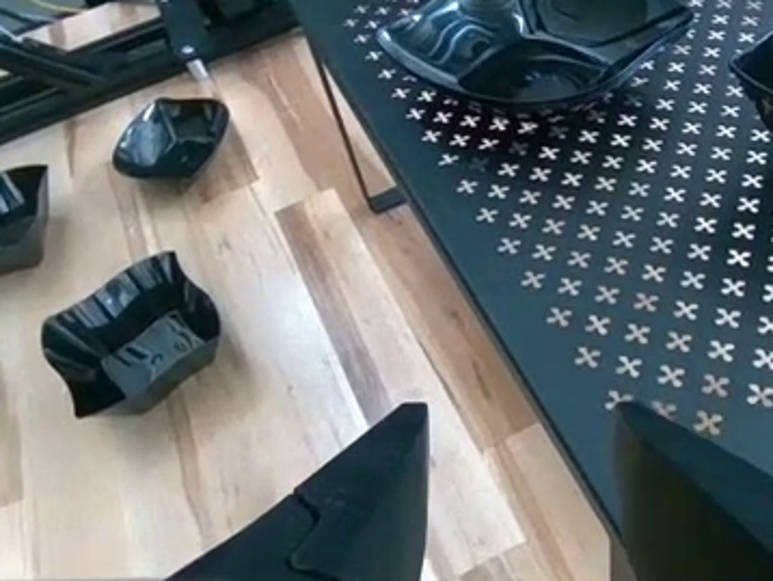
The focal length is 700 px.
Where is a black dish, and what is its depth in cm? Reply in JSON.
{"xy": [130, 340], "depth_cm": 40.8}
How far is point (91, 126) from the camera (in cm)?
57.5
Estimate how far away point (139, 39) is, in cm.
61.3
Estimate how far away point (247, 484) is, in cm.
35.6
